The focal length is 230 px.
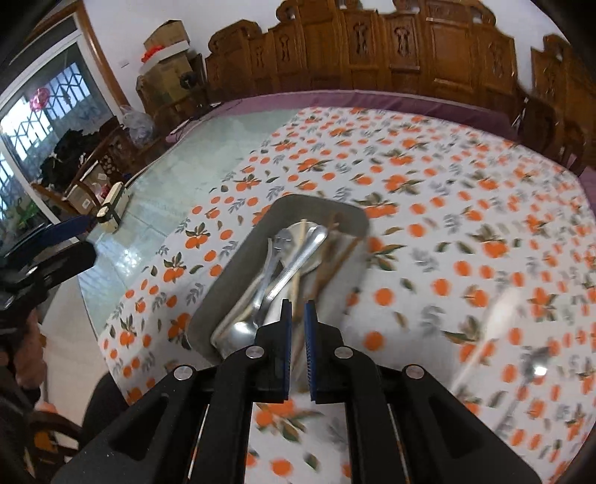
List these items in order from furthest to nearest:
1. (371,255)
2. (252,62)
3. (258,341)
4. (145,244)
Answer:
(252,62) > (145,244) > (371,255) > (258,341)

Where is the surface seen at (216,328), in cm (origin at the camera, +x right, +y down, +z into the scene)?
(-8.9, 8.7, 23.6)

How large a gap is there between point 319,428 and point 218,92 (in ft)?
6.80

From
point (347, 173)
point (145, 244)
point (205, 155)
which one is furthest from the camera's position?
point (205, 155)

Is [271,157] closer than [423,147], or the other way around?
[423,147]

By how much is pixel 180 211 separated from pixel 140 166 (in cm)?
128.3

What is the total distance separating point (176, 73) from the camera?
4.120ft

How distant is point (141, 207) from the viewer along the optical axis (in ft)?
1.72

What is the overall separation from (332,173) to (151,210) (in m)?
0.45

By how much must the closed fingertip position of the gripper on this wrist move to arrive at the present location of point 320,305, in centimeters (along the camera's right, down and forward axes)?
(2.4, 2.1, 11.0)

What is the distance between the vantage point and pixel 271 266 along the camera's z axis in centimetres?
26.4

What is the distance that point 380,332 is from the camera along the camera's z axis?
0.680 ft

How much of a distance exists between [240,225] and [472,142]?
0.51 m

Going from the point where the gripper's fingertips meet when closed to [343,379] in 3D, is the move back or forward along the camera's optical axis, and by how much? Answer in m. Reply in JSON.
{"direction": "back", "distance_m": 0.058}

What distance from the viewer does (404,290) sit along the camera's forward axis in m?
0.23

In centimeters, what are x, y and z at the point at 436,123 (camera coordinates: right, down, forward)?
(33.6, -30.8, 41.4)

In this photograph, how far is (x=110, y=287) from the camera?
0.37 m

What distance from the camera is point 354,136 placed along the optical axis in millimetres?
436

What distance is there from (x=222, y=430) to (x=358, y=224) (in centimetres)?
23.8

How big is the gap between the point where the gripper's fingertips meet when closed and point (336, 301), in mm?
117

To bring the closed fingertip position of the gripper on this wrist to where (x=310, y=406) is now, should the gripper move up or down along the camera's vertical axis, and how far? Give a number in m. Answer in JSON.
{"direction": "down", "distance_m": 0.110}

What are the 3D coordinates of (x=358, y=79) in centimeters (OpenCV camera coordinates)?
(32.8, -91.3, 93.2)

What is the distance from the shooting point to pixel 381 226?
28.2 cm

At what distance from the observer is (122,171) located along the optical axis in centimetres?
114.1

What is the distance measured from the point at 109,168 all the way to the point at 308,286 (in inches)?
49.97

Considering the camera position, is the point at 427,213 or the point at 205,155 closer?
the point at 427,213
